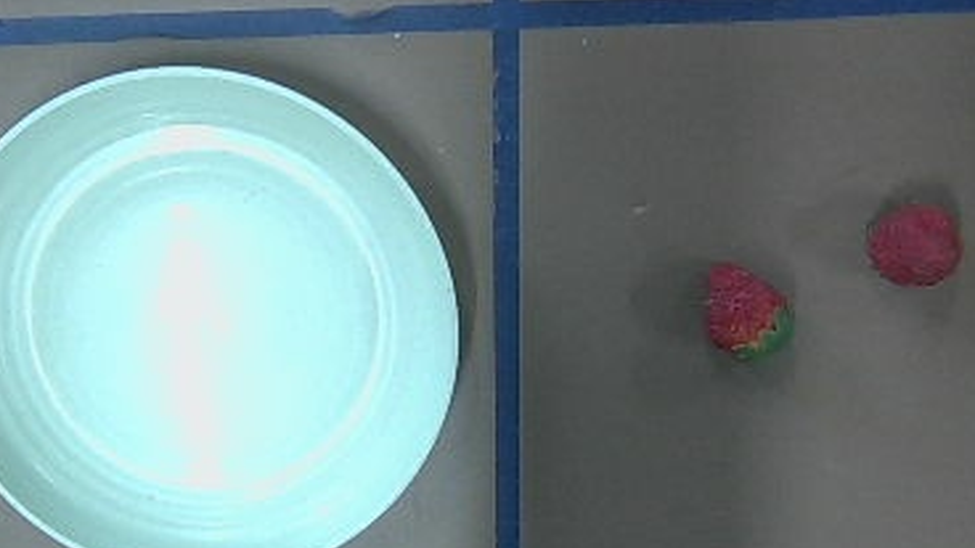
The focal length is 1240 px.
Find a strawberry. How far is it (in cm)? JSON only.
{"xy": [751, 319], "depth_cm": 44.8}
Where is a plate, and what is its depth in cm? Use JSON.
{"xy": [197, 311], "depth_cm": 47.5}
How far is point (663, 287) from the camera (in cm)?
47.6
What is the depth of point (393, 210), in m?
0.451
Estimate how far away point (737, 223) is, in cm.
46.9
